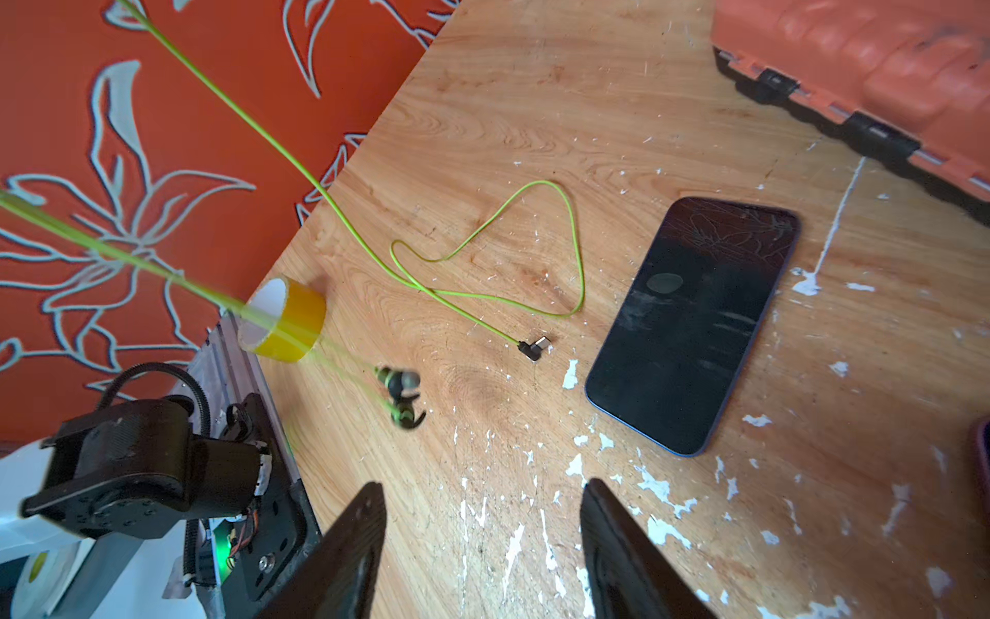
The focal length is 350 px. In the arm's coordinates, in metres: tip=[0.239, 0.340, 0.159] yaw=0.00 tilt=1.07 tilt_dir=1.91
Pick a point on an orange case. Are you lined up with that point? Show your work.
Orange case: at (868, 59)
Going straight down, the gripper lands at: (611, 506)
Offset right in the image ≈ 0.165 m
Offset up in the image ≈ 0.177 m
Image right, in the arm's axes = (cos(yaw), sin(yaw)) = (cos(0.00), sin(0.00)) = (1.000, 0.000)
Image up, in the arm's axes = (-sin(yaw), cos(yaw)) = (0.000, 1.000)
Move = offset right * image right + offset up * image up = 0.165 * (1.000, 0.000) + 0.177 * (0.000, 1.000) = (0.165, 0.177) m
Target = tip + move = (0.239, 0.340) + (0.165, 0.177) = (0.404, 0.517) m
Distance to move = sqrt(0.165^2 + 0.177^2) = 0.242 m
Lined up (within 0.02 m)? 0.242 >= 0.02, so no
